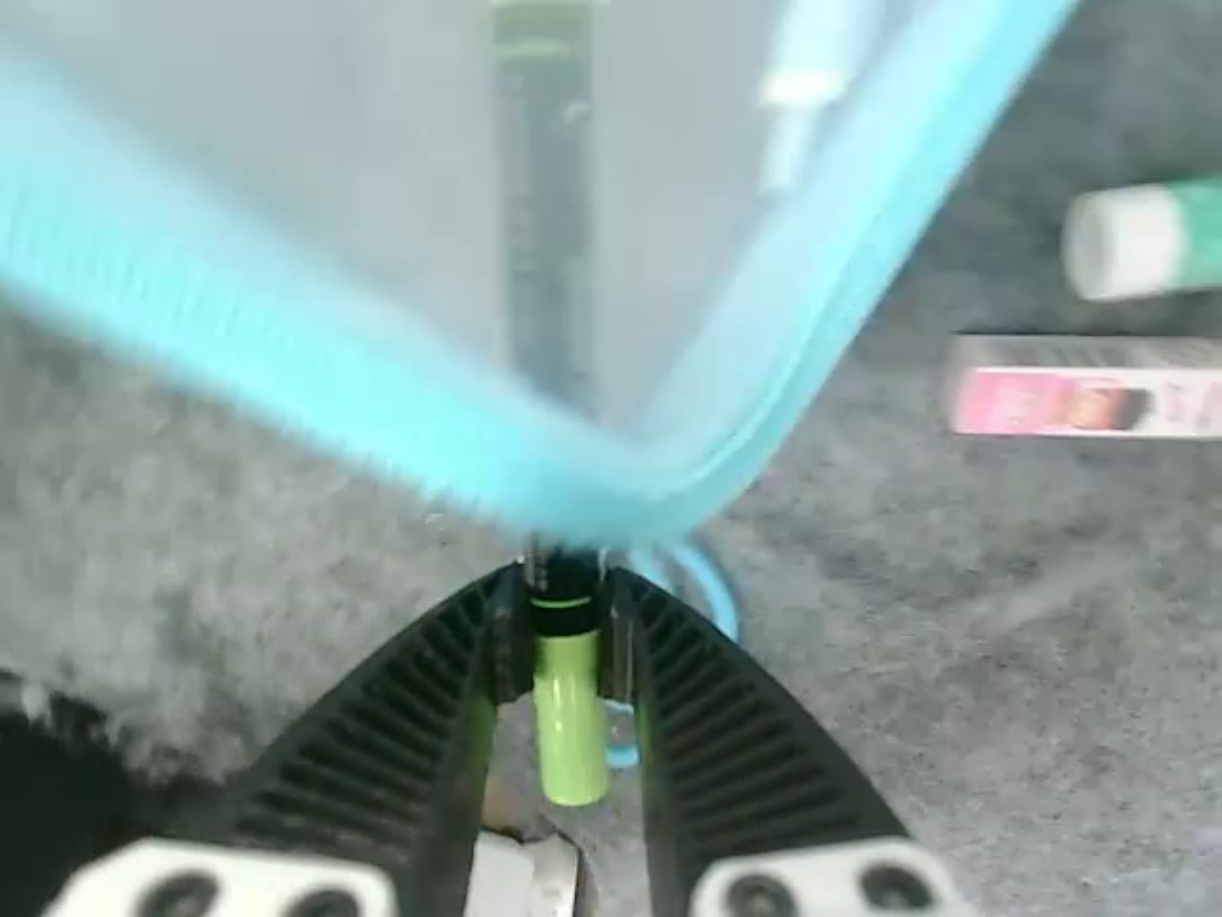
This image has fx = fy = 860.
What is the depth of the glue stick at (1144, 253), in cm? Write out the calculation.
True span ≈ 2.0 cm
Opposite edges: (1138, 186), (1149, 296)
Span in the image = √((1149 - 1138)² + (296 - 186)²) = 111 px
Depth = focal length × true span / span in the image = 860 × 2.0 / 111 = 15.5 cm
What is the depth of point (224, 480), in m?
0.213
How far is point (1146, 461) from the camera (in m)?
0.196
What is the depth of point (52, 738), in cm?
25.0
